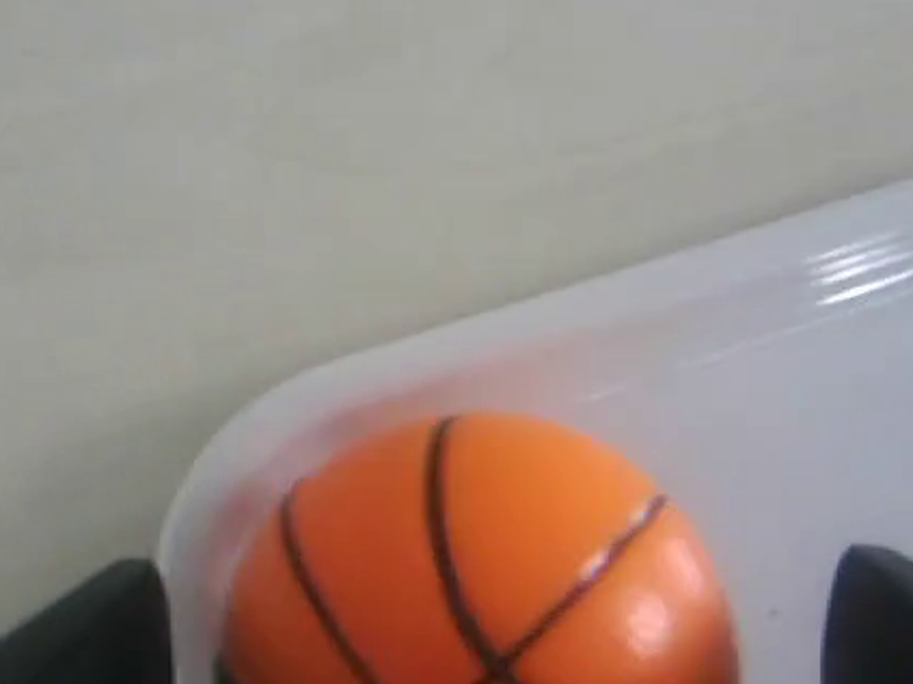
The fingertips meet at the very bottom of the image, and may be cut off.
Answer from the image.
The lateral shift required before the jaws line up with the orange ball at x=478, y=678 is 0.4 cm left.
